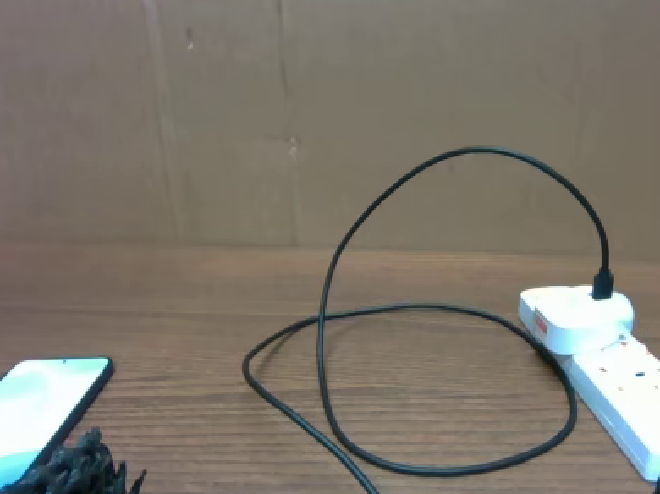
L/R offset to the phone - 0.258 m left.
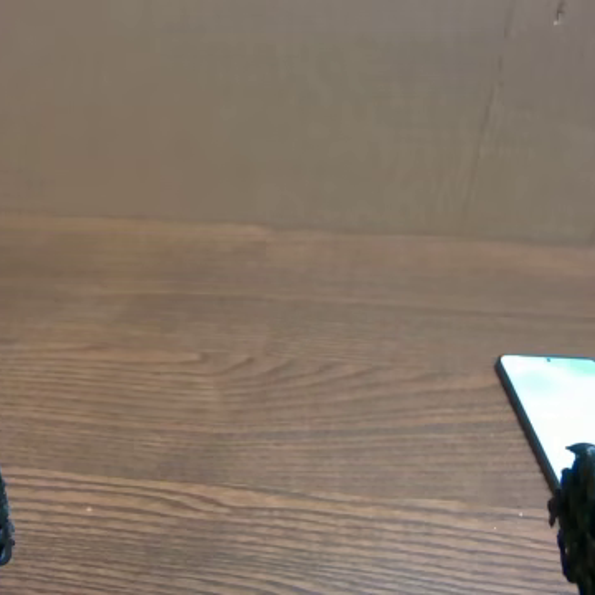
L/R offset to the phone - 0.204 m right.
